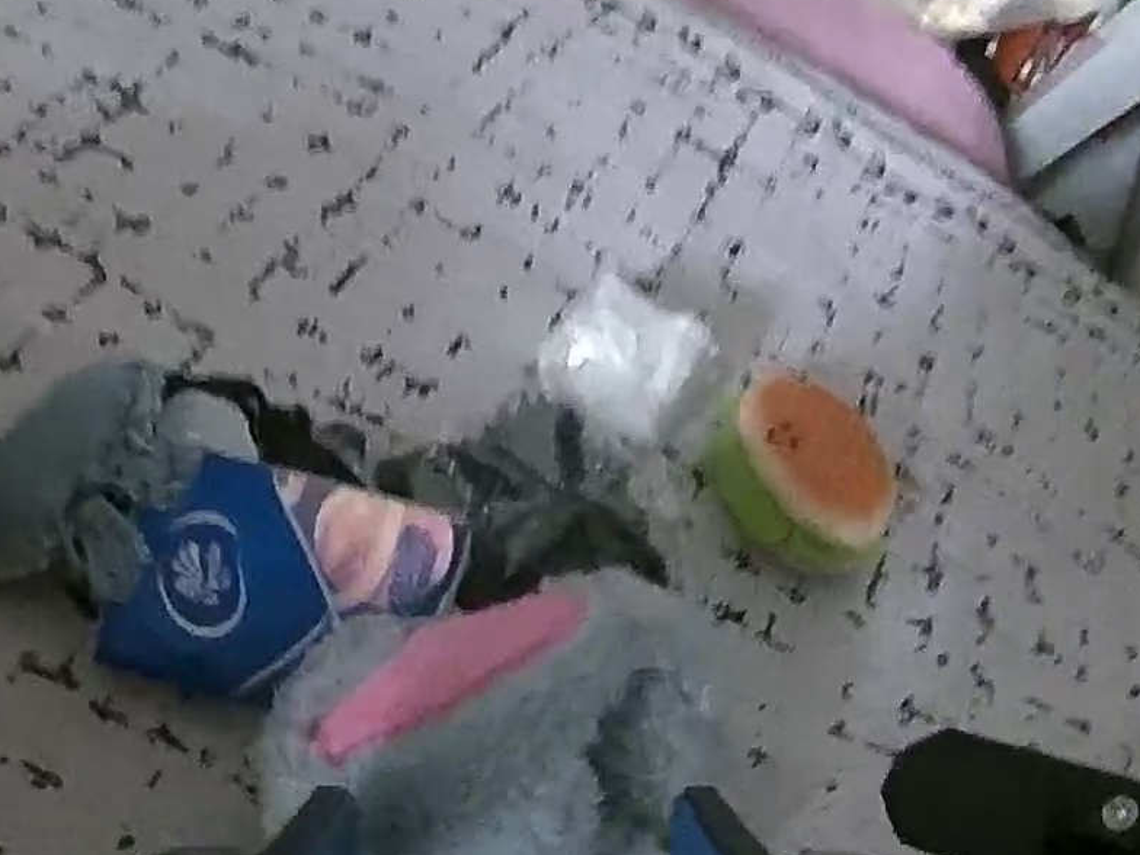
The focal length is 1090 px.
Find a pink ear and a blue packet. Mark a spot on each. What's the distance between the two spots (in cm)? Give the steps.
Pink ear: at (444, 673), depth ≈ 17.3 cm
Blue packet: at (213, 588), depth ≈ 21.7 cm
Offset in the image plane ≈ 5.2 cm
Depth offset = 21.7 - 17.3 = 4.4 cm
Straight-line distance = √(offset in the image plane² + depth offset²) = √(5.2² + 4.4²) = 6.8 cm
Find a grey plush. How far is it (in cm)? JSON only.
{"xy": [53, 471], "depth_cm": 22.6}
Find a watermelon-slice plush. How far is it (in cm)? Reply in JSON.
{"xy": [809, 471], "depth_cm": 28.8}
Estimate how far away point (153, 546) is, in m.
0.21
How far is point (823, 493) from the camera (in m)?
0.29
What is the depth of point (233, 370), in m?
0.28
